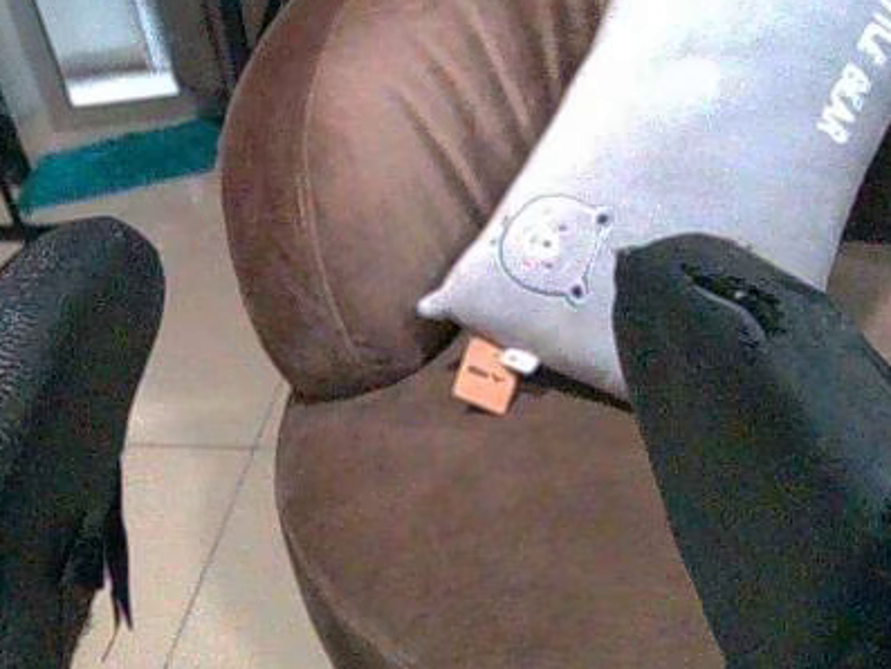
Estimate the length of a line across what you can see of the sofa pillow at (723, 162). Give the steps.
True size ≈ 22.5 cm
Edge pixels: (574, 80), (843, 229)
Size in the image = √((843 - 574)² + (229 - 80)²) = 308 px
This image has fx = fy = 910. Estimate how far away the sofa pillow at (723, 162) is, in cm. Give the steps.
Depth = focal length × true size / size in the image = 910 × 22.5 / 308 = 66.5 cm
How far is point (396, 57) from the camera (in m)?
0.812
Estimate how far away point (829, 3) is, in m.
0.688
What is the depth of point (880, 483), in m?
0.061
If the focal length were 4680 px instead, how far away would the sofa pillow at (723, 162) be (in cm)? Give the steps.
Depth = focal length × true size / size in the image = 4680 × 22.5 / 308 = 341.9 cm
